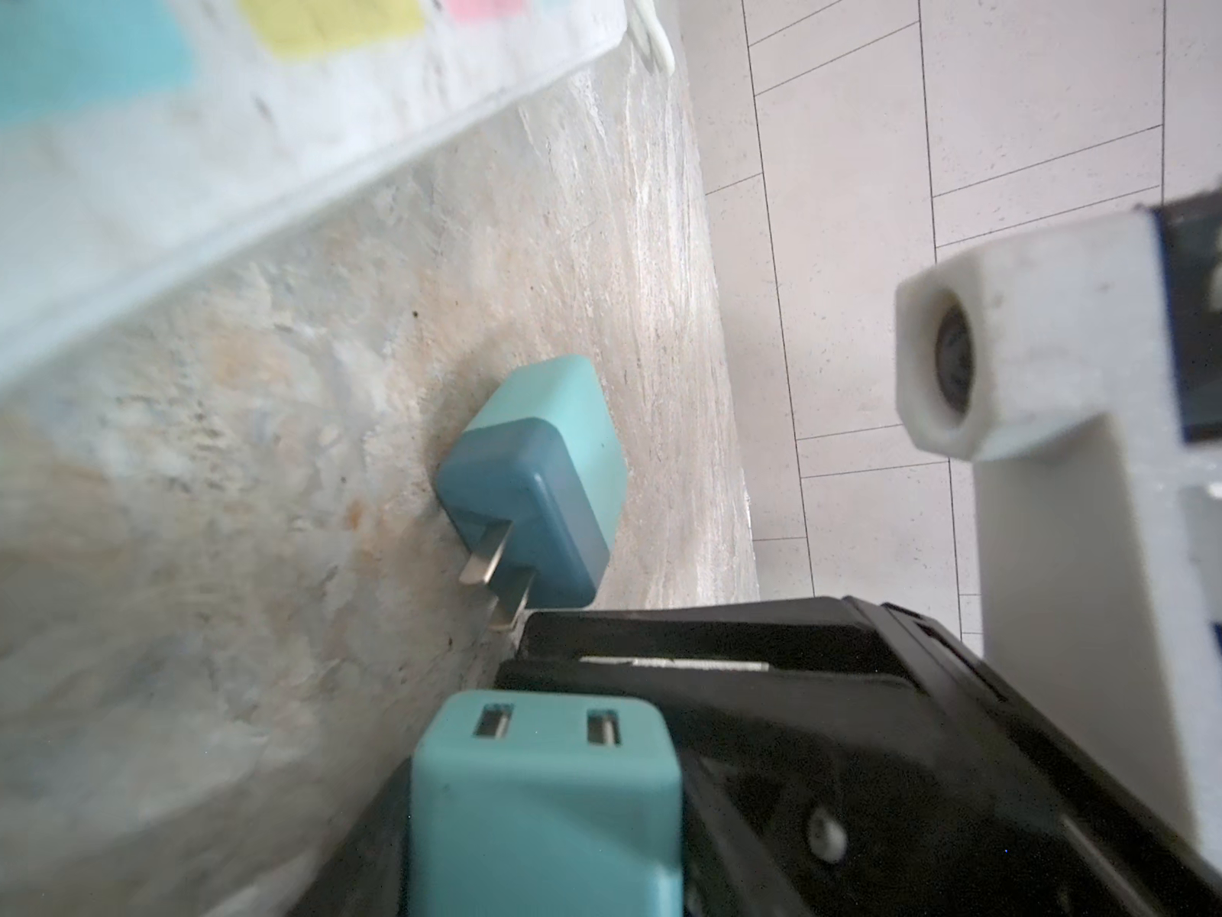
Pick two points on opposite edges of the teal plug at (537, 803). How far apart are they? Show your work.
True size ≈ 3.9 cm
Opposite edges: (409, 803), (681, 803)
Size in the image = 681 − 409 = 272 px
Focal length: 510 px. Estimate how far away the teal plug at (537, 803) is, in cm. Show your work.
Depth = focal length × true size / size in the image = 510 × 3.9 / 272 = 7.3 cm
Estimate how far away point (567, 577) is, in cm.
11.1
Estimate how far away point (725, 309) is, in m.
0.511
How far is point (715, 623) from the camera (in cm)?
11.2
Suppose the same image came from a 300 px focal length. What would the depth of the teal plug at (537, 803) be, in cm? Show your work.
Depth = focal length × true size / size in the image = 300 × 3.9 / 272 = 4.3 cm
